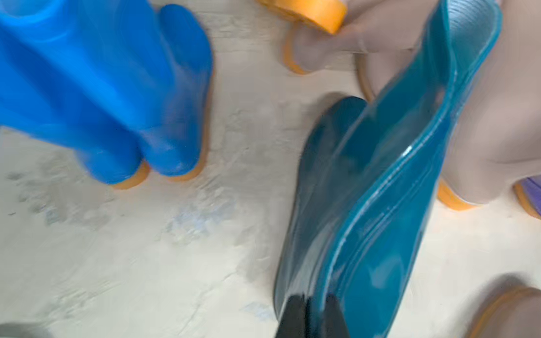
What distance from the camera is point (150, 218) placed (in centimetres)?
40.7

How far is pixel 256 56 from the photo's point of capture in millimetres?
470

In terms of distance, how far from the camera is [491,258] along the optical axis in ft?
1.117

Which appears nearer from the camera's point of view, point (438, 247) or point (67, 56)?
point (67, 56)

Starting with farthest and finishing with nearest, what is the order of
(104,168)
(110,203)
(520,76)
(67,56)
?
1. (110,203)
2. (104,168)
3. (520,76)
4. (67,56)

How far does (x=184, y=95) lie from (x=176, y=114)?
2.8 centimetres

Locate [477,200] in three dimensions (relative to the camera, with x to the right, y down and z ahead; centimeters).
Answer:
(21.1, 3.0, 31.4)

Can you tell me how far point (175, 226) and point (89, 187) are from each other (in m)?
0.118

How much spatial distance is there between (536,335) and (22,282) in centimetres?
50.4

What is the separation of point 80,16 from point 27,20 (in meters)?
0.023

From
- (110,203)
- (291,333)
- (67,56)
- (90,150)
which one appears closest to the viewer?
(291,333)

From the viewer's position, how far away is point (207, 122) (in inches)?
17.41

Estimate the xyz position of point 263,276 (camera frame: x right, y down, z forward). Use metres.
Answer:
(-0.004, 0.104, 0.370)

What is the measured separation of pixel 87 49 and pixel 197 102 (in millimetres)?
208

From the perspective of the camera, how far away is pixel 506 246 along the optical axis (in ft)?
1.121

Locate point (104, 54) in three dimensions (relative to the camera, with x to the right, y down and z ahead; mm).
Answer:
(-92, -62, 195)

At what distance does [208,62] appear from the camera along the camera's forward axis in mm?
445

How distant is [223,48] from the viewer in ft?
1.582

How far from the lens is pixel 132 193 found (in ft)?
1.380

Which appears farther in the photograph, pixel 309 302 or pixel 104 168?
pixel 104 168

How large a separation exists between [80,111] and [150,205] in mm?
150

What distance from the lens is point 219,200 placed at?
15.93 inches

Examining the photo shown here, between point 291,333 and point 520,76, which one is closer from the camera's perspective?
point 291,333
